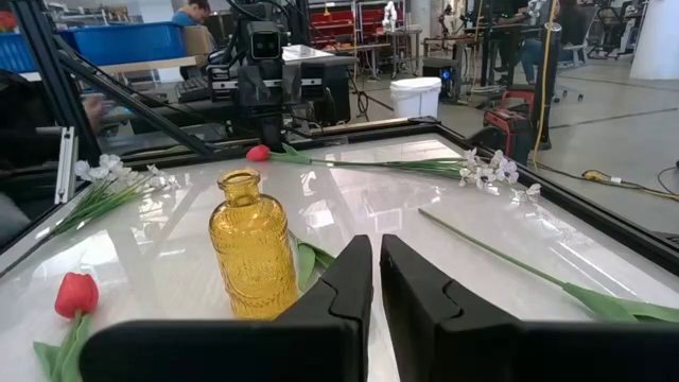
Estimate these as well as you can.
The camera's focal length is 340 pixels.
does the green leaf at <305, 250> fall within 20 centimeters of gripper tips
Nope
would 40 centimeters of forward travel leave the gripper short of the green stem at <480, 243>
Nope
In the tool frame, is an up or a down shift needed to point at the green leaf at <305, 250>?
For pointing at the green leaf at <305, 250>, the required vertical shift in the gripper's own frame is down.
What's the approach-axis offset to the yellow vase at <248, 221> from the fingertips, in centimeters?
14.5 centimeters.
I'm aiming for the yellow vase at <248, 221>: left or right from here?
Left for the yellow vase at <248, 221>.
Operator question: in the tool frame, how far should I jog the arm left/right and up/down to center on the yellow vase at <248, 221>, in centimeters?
The gripper should go 8.4 centimeters left and 5.8 centimeters down.
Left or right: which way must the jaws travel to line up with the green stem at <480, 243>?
Should be right.
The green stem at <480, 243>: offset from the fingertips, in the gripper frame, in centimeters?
The hand-frame displacement from the fingertips to the green stem at <480, 243> is 13.5 centimeters right, 12.3 centimeters down and 22.8 centimeters forward.
